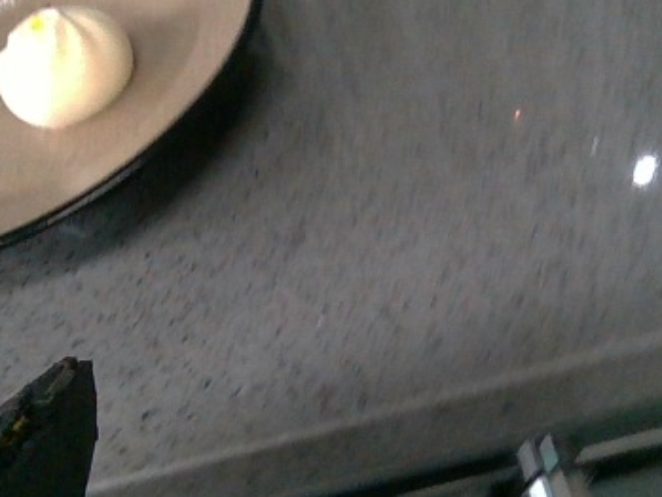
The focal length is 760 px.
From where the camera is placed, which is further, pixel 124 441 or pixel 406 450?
pixel 124 441

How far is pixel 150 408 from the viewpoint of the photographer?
9.73 inches

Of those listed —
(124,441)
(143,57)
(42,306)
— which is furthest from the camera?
(143,57)

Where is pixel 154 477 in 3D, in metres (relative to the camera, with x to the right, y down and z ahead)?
(-0.054, 0.070, 0.234)

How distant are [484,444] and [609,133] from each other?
115 millimetres

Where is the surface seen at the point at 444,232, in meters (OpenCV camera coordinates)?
(0.038, -0.006, 0.251)

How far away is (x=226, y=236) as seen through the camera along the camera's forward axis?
28.1 centimetres

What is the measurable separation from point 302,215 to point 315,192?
1.1 centimetres

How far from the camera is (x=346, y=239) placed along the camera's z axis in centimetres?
26.2

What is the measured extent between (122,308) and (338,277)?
3.25 inches

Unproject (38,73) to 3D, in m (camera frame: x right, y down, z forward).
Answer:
(-0.116, -0.070, 0.294)

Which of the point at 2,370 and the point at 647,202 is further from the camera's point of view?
the point at 2,370

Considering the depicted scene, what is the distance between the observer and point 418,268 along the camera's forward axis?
0.246m

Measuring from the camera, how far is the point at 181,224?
29.2 centimetres

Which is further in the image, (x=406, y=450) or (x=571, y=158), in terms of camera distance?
(x=571, y=158)

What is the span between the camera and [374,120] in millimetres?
292

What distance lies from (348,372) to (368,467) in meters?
0.029

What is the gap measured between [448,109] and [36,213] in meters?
0.152

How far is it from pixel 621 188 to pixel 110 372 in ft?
0.590

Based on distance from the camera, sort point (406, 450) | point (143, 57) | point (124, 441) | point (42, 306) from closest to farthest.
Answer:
point (406, 450) < point (124, 441) < point (42, 306) < point (143, 57)

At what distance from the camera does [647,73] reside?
0.265 meters

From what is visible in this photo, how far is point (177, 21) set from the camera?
0.326 meters

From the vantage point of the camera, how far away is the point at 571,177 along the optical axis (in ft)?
0.816
